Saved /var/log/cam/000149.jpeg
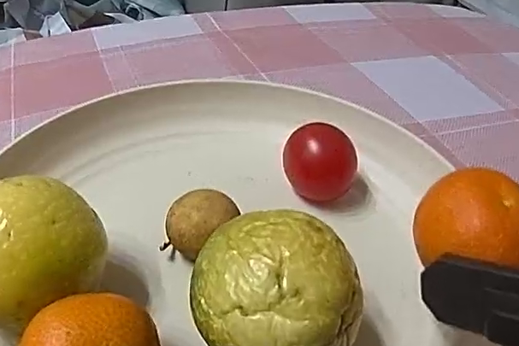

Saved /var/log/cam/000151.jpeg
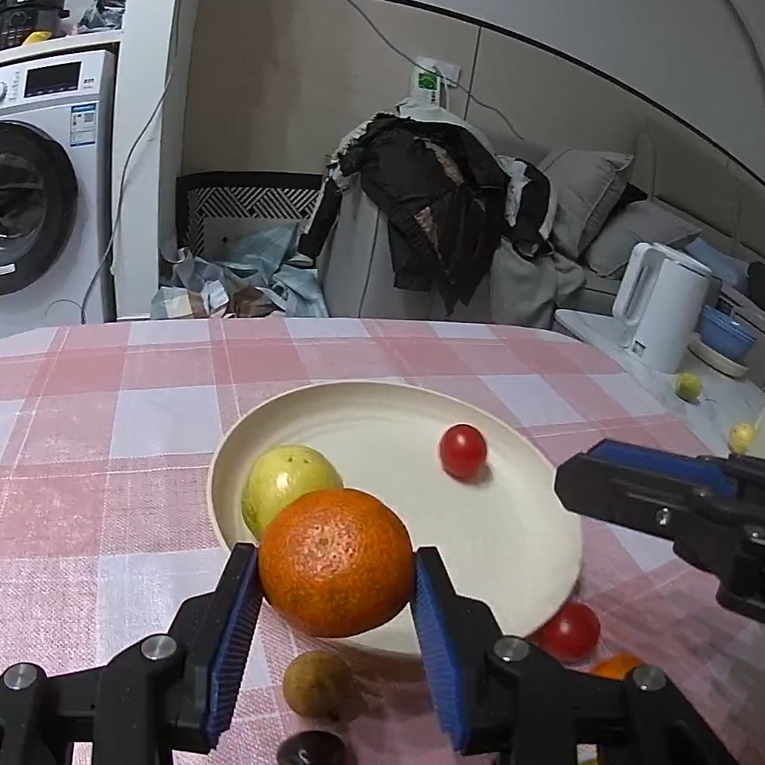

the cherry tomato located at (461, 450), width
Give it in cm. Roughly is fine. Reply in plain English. It's about 3 centimeters across.
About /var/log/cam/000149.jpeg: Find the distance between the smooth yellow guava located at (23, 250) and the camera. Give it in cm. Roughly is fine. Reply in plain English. 17 centimeters or so.
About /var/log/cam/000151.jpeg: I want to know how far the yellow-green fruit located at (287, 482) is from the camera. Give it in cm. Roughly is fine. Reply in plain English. 24 centimeters.
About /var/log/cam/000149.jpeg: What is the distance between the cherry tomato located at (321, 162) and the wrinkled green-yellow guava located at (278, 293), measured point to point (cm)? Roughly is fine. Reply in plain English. Best guess: 10 centimeters.
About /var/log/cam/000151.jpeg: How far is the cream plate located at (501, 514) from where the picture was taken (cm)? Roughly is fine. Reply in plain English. Around 31 centimeters.
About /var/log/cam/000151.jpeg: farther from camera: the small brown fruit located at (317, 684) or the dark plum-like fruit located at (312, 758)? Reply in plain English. The small brown fruit lies farther out.
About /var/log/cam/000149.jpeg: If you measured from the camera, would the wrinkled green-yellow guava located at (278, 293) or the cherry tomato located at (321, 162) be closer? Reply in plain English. The wrinkled green-yellow guava, I think.
